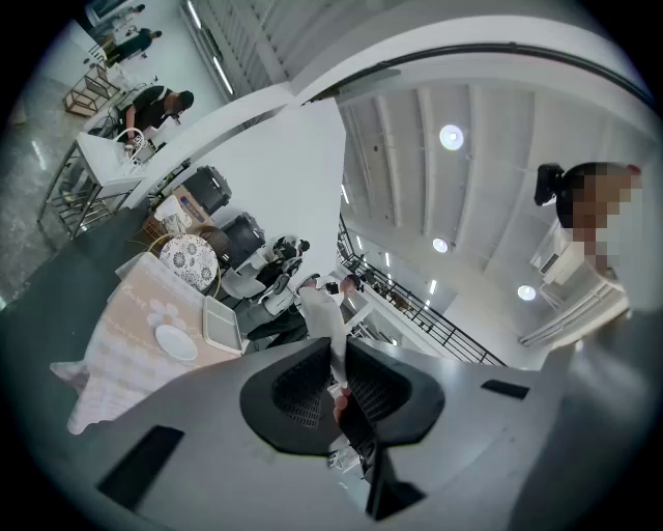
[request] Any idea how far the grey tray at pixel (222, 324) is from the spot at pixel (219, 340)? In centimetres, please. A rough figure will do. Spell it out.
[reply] twelve centimetres
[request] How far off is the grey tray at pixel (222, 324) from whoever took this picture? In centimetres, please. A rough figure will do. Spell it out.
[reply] sixty-nine centimetres
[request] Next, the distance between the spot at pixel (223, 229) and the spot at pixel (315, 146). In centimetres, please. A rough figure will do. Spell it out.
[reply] two hundred twenty-two centimetres
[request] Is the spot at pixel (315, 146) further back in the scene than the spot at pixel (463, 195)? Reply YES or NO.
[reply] NO
